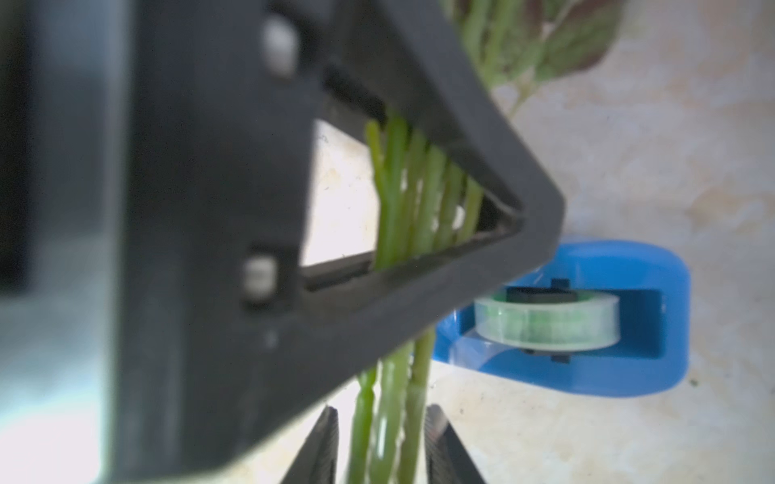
For the stems at <389, 401>, what's the left/right correction for the gripper in m?

0.001 m to the right

In the end effector frame, what up/down move lines me up with the stems at <389, 401>?
[A] 0.030 m up [B] 0.030 m down

A

